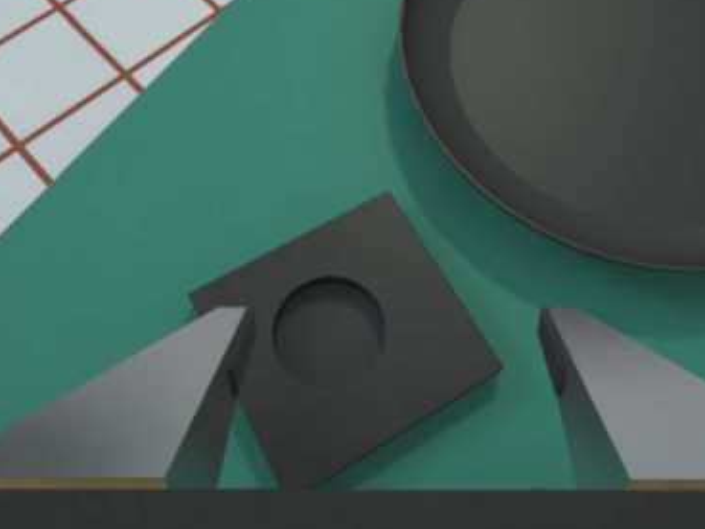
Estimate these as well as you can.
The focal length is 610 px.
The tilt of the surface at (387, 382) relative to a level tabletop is 0 degrees.
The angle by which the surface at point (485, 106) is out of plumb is 90 degrees.
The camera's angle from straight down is 20 degrees.
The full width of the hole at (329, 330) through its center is 3 cm.
